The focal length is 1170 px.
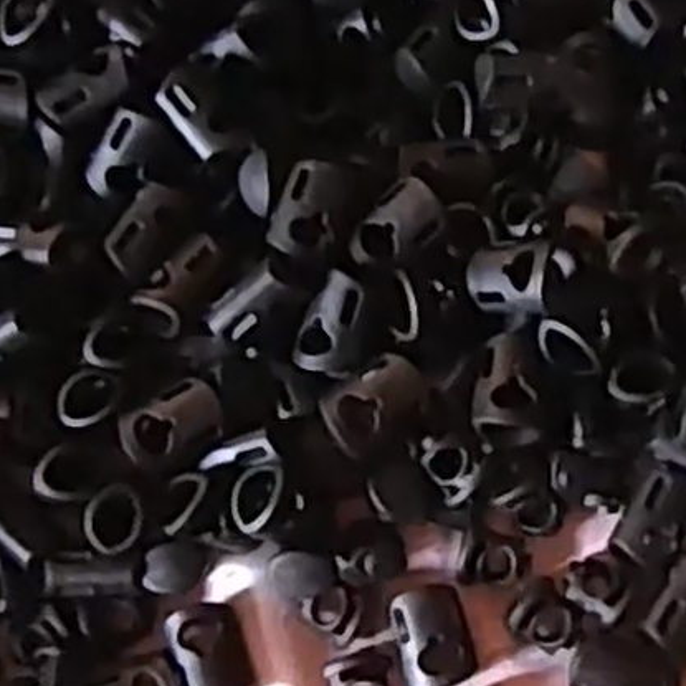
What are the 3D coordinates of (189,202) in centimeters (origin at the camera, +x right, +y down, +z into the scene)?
(-3.1, -2.8, 23.8)

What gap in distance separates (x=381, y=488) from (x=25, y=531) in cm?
6.9

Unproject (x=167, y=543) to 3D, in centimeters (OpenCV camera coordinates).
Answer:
(-3.4, 3.9, 22.6)

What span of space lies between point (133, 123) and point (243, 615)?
0.328 ft

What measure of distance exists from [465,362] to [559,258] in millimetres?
27

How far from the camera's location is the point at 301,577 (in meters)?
0.23

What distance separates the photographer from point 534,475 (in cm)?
22.8

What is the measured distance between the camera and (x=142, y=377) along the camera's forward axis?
0.750 feet

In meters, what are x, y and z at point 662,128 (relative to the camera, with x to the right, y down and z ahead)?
(0.067, -0.045, 0.246)

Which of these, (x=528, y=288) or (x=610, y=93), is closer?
(x=528, y=288)

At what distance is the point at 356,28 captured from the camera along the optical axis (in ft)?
0.80

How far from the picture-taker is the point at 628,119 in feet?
0.80

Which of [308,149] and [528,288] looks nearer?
[528,288]

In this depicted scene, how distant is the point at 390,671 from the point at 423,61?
12.4 centimetres

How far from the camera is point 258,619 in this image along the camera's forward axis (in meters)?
0.23

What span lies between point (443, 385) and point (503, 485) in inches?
0.94

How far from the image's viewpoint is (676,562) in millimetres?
225

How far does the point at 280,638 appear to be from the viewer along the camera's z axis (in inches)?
9.05

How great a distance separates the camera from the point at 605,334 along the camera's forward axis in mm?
224

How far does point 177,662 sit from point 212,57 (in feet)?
0.40
